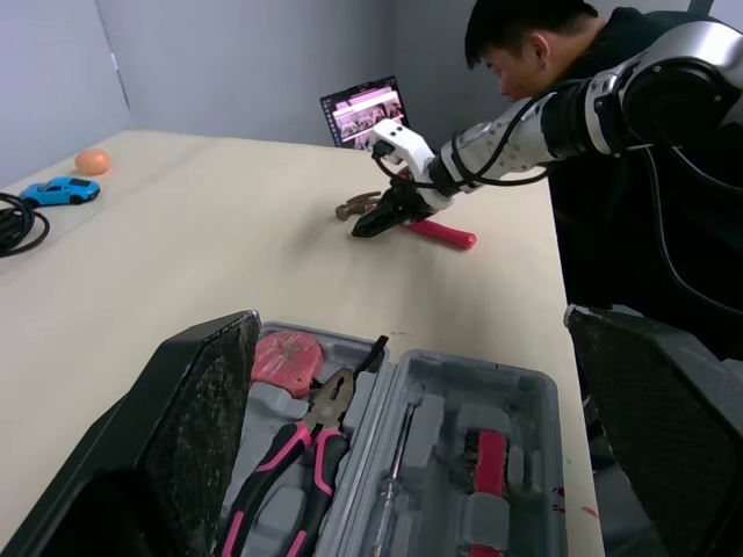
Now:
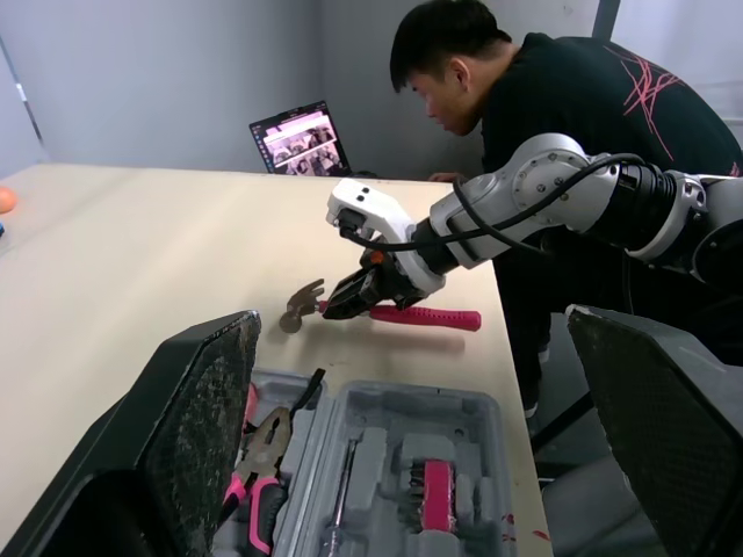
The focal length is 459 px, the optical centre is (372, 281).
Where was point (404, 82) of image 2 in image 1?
[478, 58]
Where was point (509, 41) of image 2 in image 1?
[595, 15]
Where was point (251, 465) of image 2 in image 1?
[316, 417]
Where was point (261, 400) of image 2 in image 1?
[326, 361]
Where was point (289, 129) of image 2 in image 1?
[358, 104]
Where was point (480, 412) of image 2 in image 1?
[536, 390]
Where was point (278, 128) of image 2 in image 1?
[348, 102]
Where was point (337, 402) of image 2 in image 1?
[398, 368]
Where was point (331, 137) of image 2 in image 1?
[398, 113]
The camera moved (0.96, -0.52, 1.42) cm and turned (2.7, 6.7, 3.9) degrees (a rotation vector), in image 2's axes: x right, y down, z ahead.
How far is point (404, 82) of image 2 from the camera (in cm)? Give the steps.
In image 1: (478, 58)
Lens distortion: small
Without the rotation = (478, 58) rotated by (-2.7, -6.7, -3.9) degrees = (407, 83)
Disparity in x = 407 - 404 = 3 px, too small to triangulate
Estimated depth ~ 92.9 cm
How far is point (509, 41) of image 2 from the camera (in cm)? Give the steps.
In image 1: (595, 15)
Lens distortion: small
Without the rotation = (595, 15) rotated by (-2.7, -6.7, -3.9) degrees = (511, 43)
Disparity in x = 511 - 509 = 2 px, too small to triangulate
Estimated depth ~ 87.1 cm
